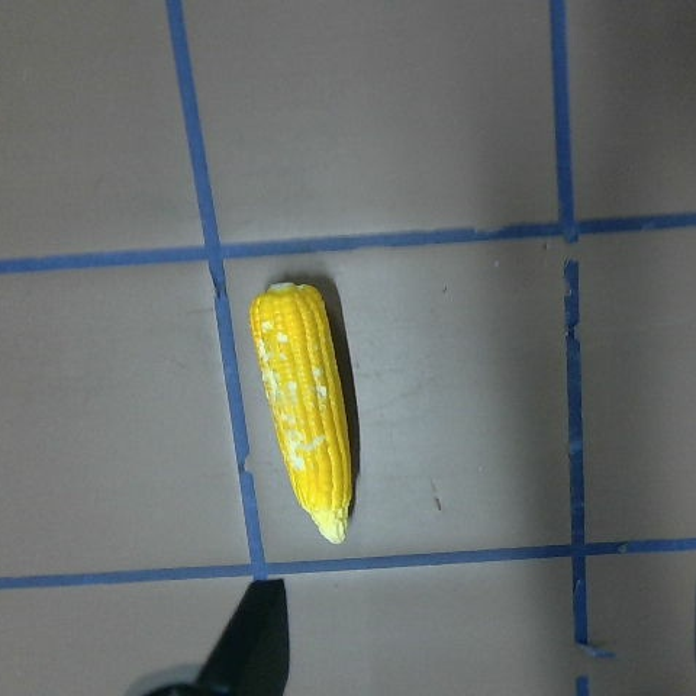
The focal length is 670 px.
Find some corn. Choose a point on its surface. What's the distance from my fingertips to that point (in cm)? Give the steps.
Where the fingertips would meet: at (486, 591), depth ≈ 16.0 cm
Corn: at (290, 329), depth ≈ 41.5 cm
Forward = object depth − fingertip depth = 41.5 − 16.0 = 25.5 cm
Right of the fingertips ≈ -10.1 cm
Down from the fingertips ≈ -7.0 cm
Total distance = √(forward² + right² + down²) = √(25.5² + (-10.1)² + (-7.0)²) = 28.3 cm
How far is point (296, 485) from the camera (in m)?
0.451
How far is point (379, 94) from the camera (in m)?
0.428
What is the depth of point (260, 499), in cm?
49.3
